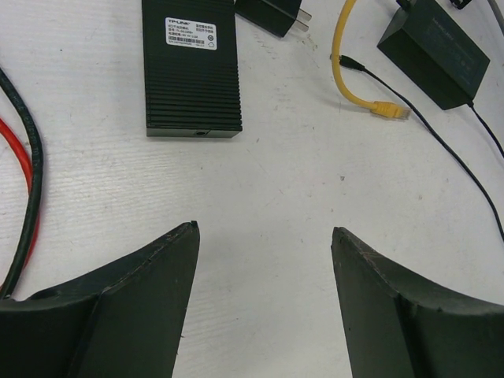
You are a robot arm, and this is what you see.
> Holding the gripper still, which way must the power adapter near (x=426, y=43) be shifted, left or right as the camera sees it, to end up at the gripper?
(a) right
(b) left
(b)
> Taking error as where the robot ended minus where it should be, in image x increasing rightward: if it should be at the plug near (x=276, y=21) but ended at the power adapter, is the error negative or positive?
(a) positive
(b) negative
(a)
